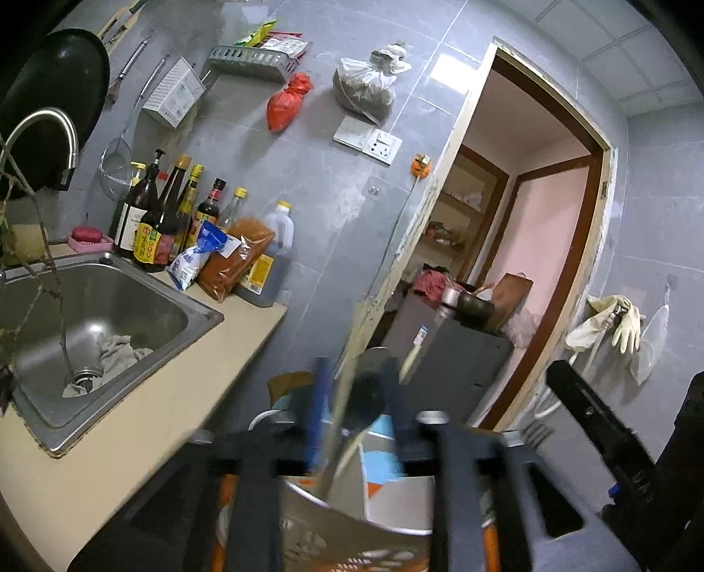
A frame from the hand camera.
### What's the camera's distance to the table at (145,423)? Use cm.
18.2

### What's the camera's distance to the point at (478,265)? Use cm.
194.0

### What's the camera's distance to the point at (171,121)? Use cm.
45.0

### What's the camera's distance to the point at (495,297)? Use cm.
147.7

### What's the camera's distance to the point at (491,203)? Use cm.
189.5

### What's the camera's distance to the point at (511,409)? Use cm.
88.4

